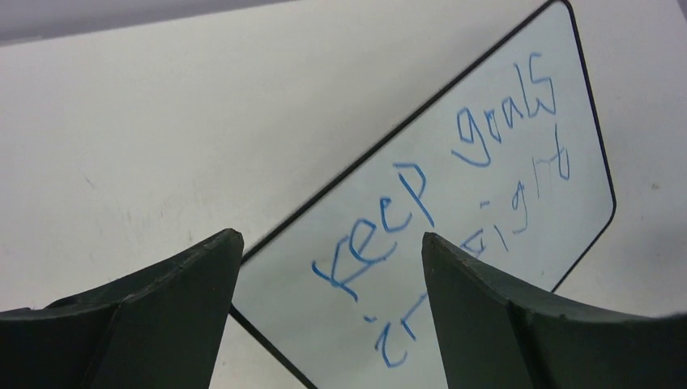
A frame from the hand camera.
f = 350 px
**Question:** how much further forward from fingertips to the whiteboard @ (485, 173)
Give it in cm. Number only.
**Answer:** 14.6

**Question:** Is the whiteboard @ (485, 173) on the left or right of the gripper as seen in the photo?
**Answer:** right

